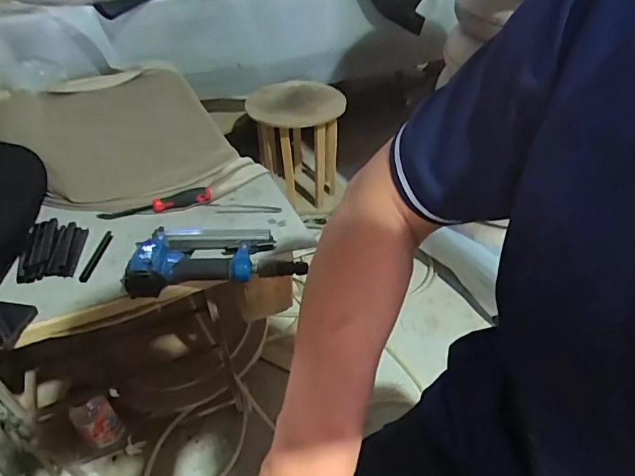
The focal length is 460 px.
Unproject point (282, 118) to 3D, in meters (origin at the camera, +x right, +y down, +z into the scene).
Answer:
(-0.098, -0.335, 1.278)

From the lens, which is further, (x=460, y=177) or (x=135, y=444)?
(x=135, y=444)

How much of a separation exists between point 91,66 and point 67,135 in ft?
1.223

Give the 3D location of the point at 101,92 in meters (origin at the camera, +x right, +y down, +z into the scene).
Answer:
(-0.619, -0.419, 1.312)

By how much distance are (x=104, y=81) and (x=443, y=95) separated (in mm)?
1304

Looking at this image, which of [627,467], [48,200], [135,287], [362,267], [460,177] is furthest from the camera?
[48,200]

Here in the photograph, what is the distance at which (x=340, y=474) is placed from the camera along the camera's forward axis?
0.319 m

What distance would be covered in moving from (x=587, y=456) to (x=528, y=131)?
0.656 feet

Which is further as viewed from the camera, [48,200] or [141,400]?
[141,400]

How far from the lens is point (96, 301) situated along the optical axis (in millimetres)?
664

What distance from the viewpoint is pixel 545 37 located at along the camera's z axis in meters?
0.261

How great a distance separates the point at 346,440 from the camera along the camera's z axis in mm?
323

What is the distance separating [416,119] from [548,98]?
10.7 centimetres

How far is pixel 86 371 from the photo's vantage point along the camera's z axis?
0.999 metres

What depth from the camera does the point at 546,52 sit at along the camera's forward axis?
0.261 m

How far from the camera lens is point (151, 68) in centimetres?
129.2

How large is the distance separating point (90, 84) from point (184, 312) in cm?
80.6

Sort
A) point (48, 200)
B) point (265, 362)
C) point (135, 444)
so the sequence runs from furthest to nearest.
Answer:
point (265, 362) → point (135, 444) → point (48, 200)

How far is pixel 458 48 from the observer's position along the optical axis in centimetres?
98.8

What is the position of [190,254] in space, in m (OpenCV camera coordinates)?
(-0.202, 0.026, 0.725)

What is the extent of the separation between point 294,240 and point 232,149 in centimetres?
33.8

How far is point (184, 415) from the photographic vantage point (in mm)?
973
